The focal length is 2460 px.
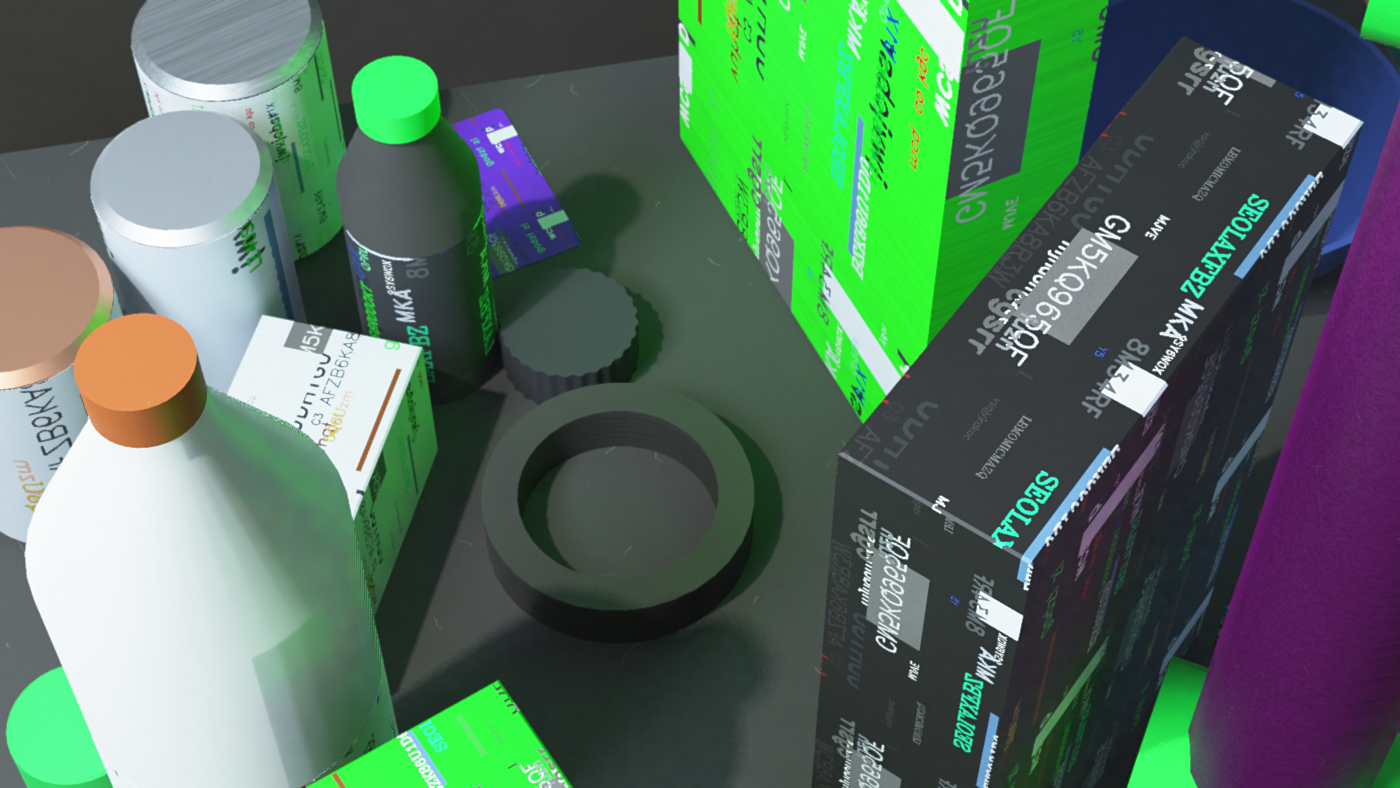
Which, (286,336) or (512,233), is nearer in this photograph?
(286,336)

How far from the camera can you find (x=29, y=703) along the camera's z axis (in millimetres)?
801

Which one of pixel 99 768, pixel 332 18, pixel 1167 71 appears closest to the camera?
pixel 1167 71

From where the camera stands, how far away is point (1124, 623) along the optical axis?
0.761 m

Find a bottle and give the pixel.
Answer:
(418, 229)

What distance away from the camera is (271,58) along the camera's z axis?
94.0 cm

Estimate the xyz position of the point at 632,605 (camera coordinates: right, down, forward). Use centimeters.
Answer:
(-2.5, 7.7, 89.7)

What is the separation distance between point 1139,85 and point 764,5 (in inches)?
8.62

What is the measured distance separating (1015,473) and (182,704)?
229 mm

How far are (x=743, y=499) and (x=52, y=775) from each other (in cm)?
27.6

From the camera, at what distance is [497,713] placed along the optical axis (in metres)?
0.673

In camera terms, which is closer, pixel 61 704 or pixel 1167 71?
pixel 1167 71

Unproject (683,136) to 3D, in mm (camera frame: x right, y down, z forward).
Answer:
(-7, -111, 1058)

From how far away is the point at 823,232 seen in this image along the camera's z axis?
0.935 metres

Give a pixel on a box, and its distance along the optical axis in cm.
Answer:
[1076, 446], 62.2 cm

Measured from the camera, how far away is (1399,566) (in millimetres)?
588

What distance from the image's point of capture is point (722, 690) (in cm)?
90.4

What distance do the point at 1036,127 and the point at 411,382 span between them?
25.4 cm

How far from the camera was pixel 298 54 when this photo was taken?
3.092 feet
